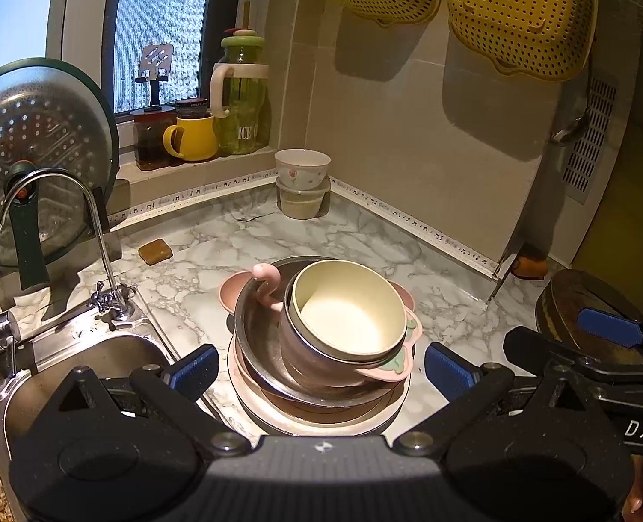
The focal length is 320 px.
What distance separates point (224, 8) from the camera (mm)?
482mm

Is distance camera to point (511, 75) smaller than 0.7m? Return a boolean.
true

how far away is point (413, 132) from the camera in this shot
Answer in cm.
51.8cm

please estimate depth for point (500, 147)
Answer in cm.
41.7cm

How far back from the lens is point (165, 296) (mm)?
429mm

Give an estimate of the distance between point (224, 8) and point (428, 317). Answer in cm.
70.5cm

